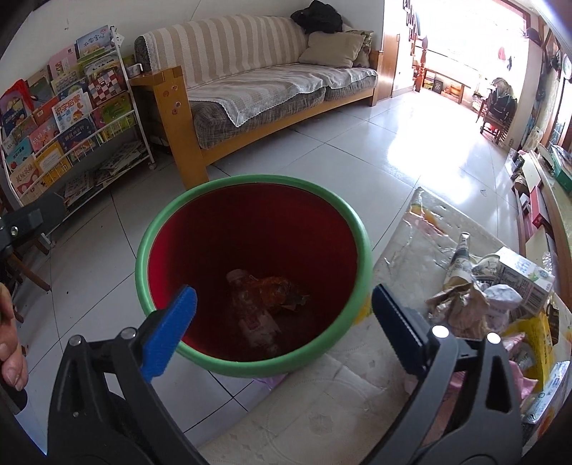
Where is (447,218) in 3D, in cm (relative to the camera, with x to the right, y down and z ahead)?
(25.3, -0.9, 27.4)

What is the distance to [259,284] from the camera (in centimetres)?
37.7

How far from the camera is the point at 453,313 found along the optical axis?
0.136 metres

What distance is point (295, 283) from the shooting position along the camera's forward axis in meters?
0.376

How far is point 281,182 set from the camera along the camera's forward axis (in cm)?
29.0

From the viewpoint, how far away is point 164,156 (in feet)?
4.105

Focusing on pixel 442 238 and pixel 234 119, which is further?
pixel 234 119

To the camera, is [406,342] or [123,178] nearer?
[406,342]

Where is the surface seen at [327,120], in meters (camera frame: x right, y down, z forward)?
(0.325, -0.778, 1.508)

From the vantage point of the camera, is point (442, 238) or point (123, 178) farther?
point (123, 178)

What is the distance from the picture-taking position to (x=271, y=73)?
44.56 inches

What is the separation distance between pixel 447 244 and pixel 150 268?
0.372 m

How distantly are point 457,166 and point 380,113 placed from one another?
875 millimetres

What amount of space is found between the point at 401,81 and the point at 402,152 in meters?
1.843

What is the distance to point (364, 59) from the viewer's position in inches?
56.17

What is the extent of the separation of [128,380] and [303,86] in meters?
1.242

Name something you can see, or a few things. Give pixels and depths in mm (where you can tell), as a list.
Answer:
- table [321,411]: 135 mm
- bottle [254,318]
- orange wrapper [279,290]: 369 mm

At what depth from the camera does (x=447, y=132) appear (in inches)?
62.35
